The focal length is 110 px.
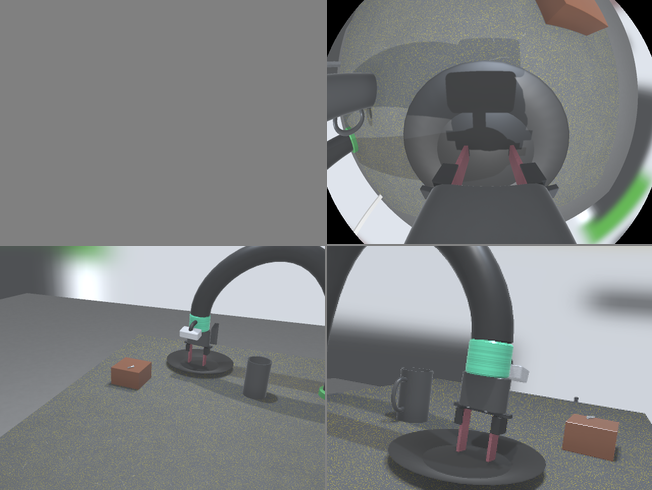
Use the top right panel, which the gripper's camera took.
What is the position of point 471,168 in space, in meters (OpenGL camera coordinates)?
(-0.027, -0.070, -0.152)

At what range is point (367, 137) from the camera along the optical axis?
145 mm

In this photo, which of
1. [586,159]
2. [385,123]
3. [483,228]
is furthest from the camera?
[586,159]

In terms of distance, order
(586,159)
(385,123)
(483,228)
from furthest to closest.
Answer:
(586,159)
(385,123)
(483,228)

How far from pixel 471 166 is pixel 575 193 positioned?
1.035 feet

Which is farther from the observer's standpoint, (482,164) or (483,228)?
(482,164)

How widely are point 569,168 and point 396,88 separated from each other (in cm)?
34.4

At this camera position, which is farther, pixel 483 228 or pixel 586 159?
pixel 586 159

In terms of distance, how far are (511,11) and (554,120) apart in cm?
16.5

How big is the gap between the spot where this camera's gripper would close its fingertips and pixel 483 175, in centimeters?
4.8

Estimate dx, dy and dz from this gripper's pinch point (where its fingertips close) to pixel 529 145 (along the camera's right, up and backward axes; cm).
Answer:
(5.6, 0.6, -0.4)

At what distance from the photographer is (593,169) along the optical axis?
0.575 ft

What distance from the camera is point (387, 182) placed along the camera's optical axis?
7.26 inches

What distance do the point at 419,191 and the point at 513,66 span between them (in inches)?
11.84

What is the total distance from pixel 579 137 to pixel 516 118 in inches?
5.19

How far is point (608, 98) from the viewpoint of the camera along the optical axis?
0.126m

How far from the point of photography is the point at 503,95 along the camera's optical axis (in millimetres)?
119

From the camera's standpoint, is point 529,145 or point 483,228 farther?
point 529,145

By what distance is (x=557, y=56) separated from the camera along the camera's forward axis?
0.371ft

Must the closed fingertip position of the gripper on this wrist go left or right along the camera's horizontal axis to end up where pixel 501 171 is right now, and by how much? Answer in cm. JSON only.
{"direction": "right", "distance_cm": 1.9}

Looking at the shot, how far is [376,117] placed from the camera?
13.3cm

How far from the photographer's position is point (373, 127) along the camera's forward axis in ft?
0.454

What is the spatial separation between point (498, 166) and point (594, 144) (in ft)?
0.692

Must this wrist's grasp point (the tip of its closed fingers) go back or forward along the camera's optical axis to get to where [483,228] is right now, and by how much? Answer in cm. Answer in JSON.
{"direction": "back", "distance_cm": 10.9}

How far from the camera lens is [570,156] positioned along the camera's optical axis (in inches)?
6.16

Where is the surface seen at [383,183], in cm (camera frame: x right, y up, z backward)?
(-33.7, -19.7, -18.8)

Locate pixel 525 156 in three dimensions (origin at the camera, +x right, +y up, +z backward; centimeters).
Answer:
(5.3, -5.1, -14.8)
